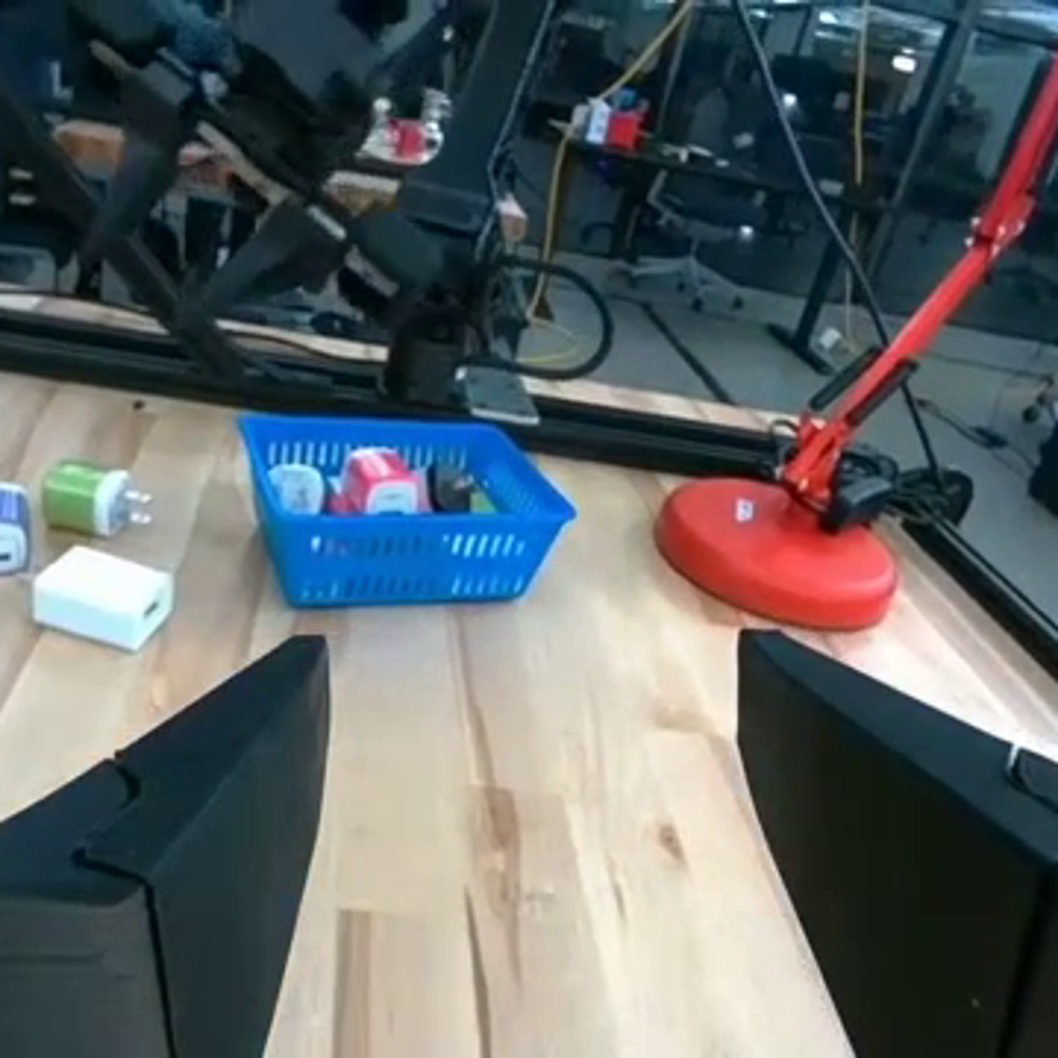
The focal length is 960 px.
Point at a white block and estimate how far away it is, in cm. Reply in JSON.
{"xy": [98, 592], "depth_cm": 40.4}
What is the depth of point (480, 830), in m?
0.357
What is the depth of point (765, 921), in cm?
34.4
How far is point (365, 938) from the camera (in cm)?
30.6
